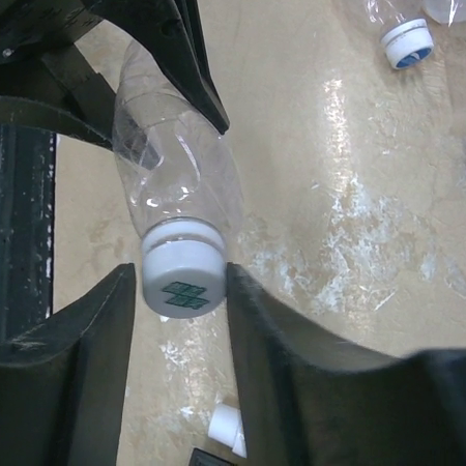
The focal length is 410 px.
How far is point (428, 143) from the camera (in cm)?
30.7
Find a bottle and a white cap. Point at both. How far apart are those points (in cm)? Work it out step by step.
Bottle: at (176, 166), depth ≈ 15.8 cm
White cap: at (408, 44), depth ≈ 29.4 cm
Gap across the image ≈ 19.9 cm
Depth gap = 29.4 - 15.8 = 13.6 cm
Straight-line distance = √(gap across the image² + depth gap²) = √(19.9² + 13.6²) = 24.1 cm
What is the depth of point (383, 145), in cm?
31.6
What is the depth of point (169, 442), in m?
0.322
